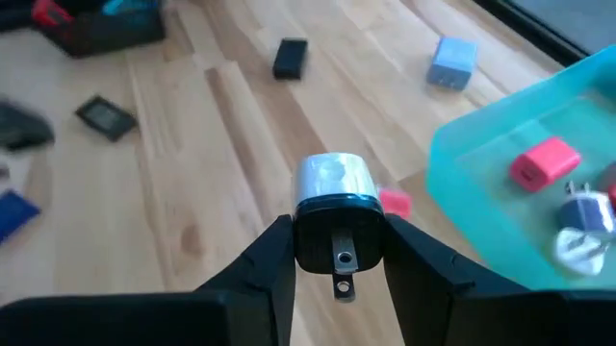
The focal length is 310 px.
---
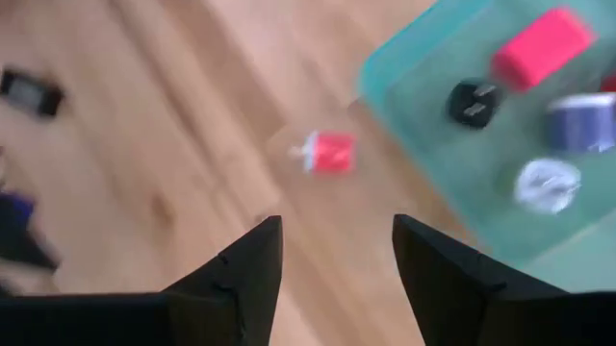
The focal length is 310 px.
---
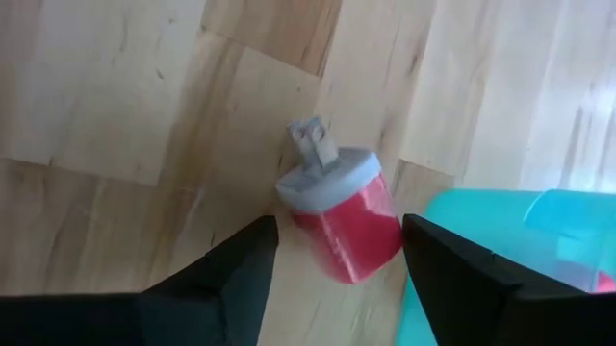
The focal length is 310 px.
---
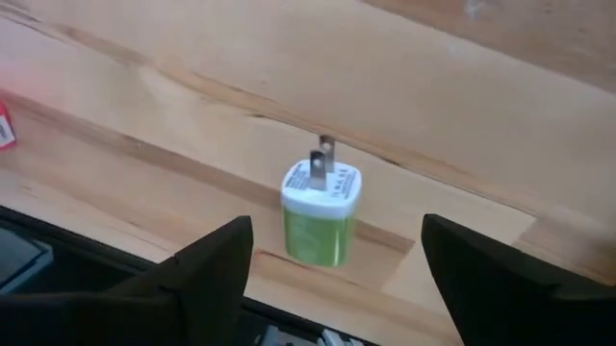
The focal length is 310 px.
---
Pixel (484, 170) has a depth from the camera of 0.13 m.
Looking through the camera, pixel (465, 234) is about 0.09 m away.
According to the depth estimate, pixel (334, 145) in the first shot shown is 0.33 m from the camera.
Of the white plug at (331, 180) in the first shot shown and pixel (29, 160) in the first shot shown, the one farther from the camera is pixel (29, 160) in the first shot shown.
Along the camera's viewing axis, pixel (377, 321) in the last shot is 0.21 m out.
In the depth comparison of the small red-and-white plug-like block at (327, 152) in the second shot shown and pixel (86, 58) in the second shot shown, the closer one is the small red-and-white plug-like block at (327, 152) in the second shot shown.
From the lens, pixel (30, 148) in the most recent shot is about 0.18 m away.
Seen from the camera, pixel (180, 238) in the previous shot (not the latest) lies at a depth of 0.10 m.
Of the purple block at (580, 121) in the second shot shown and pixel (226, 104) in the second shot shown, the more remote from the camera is pixel (226, 104) in the second shot shown.
